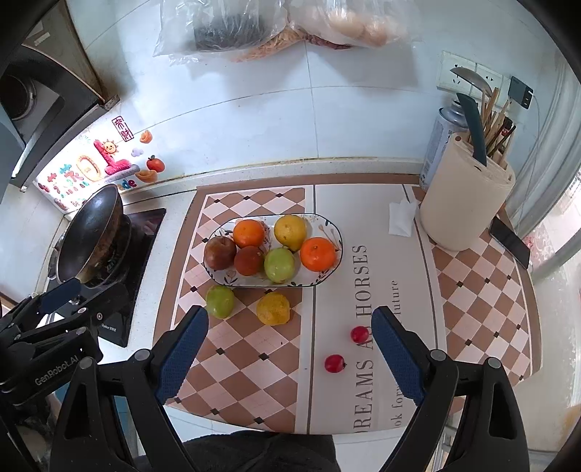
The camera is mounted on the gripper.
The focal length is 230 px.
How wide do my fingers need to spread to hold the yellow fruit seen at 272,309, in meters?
0.058 meters
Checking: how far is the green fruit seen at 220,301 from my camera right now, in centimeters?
37.3 centimeters
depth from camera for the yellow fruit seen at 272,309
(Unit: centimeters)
34.7 centimeters
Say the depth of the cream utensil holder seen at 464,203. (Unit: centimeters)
29.5 centimeters
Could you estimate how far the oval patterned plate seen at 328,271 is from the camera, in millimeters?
393 millimeters
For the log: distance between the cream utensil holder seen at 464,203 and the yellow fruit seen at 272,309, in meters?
0.375 meters
